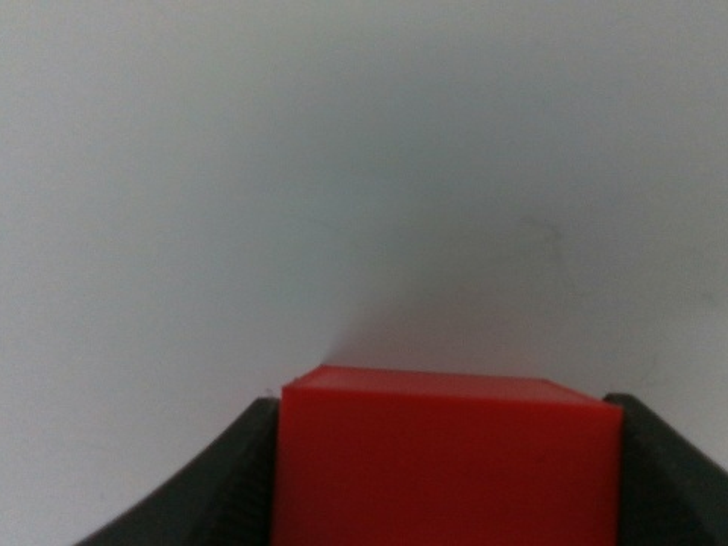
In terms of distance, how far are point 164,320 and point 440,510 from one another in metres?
0.072

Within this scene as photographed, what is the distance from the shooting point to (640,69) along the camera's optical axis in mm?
146

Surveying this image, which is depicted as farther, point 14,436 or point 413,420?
point 14,436

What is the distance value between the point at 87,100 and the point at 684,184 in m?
0.127

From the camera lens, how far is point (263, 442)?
99mm

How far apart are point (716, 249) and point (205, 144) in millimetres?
111

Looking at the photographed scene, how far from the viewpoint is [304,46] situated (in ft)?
0.471

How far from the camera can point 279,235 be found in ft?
0.468

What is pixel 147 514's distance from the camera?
0.080 meters

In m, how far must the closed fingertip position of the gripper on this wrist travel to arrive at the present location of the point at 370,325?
0.034

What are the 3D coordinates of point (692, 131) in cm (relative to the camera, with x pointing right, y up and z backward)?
(7.1, 3.1, -14.6)

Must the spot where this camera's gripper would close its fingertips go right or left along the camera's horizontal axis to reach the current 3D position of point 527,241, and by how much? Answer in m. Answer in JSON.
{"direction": "right", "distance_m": 0.022}

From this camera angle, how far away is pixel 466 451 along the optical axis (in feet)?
0.328

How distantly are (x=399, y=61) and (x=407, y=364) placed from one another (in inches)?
2.49

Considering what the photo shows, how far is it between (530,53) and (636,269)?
51 millimetres

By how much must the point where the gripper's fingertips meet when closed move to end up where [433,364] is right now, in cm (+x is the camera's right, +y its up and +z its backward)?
(0.2, 1.2, -2.4)

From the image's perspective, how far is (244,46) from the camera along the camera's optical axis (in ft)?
0.471

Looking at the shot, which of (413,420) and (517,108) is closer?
(413,420)

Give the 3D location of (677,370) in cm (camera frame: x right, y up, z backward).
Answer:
(6.8, -2.1, -14.6)

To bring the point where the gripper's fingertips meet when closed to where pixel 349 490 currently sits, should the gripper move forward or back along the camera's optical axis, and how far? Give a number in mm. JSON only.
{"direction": "back", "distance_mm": 18}

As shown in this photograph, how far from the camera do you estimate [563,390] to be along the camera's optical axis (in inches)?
5.26

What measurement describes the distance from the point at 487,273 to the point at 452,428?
0.051 m

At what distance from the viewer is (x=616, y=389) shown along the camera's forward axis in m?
0.145

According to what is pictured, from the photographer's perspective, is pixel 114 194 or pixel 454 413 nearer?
pixel 454 413

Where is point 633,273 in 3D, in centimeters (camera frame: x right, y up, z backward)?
(5.8, 0.0, -14.6)
